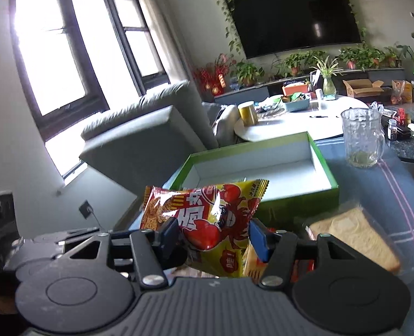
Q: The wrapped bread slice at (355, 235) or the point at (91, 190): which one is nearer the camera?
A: wrapped bread slice at (355, 235)
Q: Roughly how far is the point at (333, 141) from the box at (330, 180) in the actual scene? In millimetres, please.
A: 250
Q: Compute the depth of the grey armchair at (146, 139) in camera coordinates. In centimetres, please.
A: 67
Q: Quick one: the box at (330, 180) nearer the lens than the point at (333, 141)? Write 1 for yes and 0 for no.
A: 1
